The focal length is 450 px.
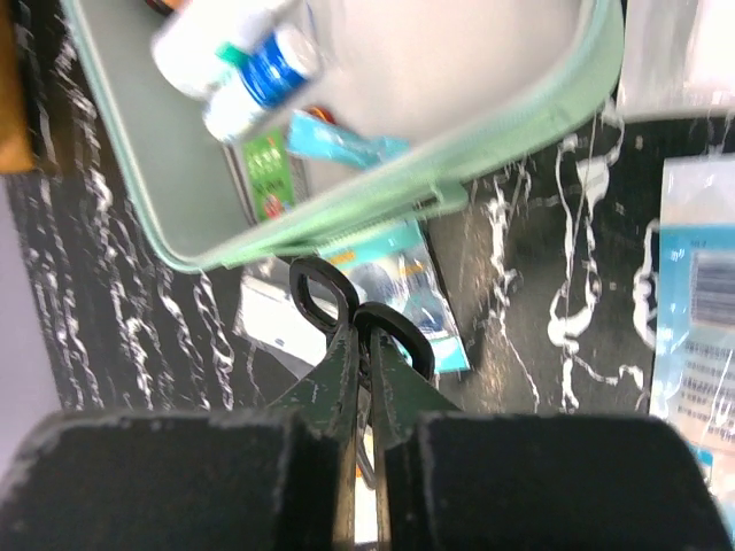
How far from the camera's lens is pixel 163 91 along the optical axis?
0.284 metres

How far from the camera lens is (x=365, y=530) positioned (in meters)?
0.322

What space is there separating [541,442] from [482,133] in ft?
0.444

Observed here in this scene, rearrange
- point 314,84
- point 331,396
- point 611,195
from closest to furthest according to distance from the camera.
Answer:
point 331,396, point 611,195, point 314,84

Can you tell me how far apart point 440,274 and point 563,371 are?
0.084 metres

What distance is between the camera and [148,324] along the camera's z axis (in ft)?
1.476

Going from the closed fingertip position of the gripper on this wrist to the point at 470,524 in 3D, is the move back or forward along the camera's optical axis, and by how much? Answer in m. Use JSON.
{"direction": "back", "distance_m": 0.114}

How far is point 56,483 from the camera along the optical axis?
0.102ft

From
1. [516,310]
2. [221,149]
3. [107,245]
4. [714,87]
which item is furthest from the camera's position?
[107,245]

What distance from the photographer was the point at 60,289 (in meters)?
0.545

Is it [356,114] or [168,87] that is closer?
[356,114]

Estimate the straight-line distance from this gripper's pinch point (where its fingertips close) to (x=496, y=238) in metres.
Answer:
0.120

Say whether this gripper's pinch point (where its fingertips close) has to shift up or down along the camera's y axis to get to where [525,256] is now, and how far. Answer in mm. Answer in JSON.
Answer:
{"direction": "up", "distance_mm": 32}

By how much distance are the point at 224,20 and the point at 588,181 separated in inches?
8.38

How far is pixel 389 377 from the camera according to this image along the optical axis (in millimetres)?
100

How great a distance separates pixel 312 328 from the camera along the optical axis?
306 millimetres

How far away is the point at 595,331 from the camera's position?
8.75 inches

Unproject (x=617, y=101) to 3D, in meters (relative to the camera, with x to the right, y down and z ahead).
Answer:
(0.106, -0.078, 0.193)

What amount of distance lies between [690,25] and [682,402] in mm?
153

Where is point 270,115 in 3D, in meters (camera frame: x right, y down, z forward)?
(-0.065, -0.105, 0.285)

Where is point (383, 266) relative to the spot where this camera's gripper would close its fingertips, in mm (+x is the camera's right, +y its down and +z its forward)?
(8, -27, 119)

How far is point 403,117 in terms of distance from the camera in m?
0.243

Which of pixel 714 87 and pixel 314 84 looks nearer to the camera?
pixel 714 87

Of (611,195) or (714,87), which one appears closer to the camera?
(714,87)

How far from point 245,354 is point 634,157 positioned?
30.8 cm

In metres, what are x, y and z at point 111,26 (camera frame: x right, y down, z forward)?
(-0.157, -0.153, 0.268)

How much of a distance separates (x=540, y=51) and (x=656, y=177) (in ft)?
0.250
